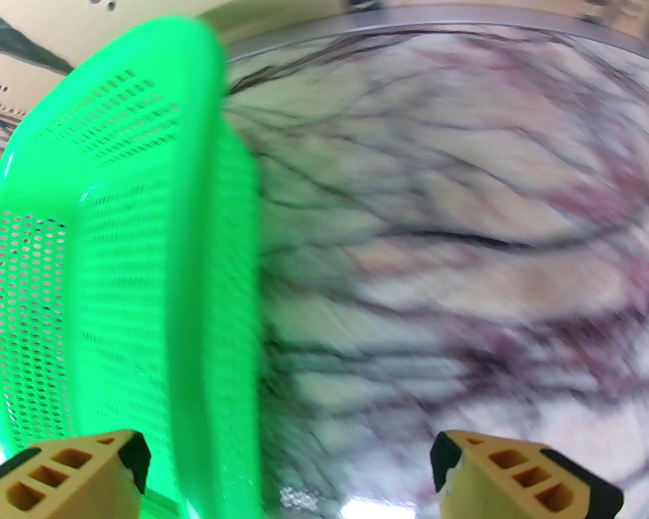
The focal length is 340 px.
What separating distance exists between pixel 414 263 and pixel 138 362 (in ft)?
0.645

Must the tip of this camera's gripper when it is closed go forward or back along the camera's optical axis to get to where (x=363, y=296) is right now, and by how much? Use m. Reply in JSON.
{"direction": "forward", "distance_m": 0.078}

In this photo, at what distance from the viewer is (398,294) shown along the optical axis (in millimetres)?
160

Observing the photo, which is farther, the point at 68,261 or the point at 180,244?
the point at 68,261

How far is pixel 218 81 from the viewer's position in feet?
0.326

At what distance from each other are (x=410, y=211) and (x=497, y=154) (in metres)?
0.058

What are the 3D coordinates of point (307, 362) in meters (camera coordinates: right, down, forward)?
(0.008, 0.053, 0.176)

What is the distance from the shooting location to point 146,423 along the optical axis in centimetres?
21.7

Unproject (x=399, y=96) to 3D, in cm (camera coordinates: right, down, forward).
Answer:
(6.0, -9.3, 16.7)

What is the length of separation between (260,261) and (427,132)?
0.383 feet

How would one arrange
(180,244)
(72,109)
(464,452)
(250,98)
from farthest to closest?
1. (250,98)
2. (72,109)
3. (180,244)
4. (464,452)

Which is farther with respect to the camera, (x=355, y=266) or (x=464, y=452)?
(x=355, y=266)

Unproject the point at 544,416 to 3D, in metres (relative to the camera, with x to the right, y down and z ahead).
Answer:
(0.129, 0.079, 0.120)

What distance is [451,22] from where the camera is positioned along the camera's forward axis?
0.158 metres

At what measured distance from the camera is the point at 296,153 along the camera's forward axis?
18.9 cm

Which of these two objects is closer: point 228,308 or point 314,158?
point 228,308

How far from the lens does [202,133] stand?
9.5 centimetres

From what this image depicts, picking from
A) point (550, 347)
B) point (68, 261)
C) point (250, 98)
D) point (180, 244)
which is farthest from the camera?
point (68, 261)

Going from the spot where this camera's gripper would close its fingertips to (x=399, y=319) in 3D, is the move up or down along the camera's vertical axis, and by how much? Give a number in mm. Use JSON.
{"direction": "up", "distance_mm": 21}

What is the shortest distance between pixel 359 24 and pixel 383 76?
0.189 feet

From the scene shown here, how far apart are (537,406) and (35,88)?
49.9 centimetres

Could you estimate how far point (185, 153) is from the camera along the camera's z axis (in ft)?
0.313

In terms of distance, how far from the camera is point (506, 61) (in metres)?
0.141

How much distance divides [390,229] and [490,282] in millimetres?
57

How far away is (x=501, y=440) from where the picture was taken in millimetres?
68

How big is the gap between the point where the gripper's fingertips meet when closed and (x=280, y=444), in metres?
0.105

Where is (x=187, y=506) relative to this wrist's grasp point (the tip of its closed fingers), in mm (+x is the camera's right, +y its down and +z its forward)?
(-36, 30, -6)
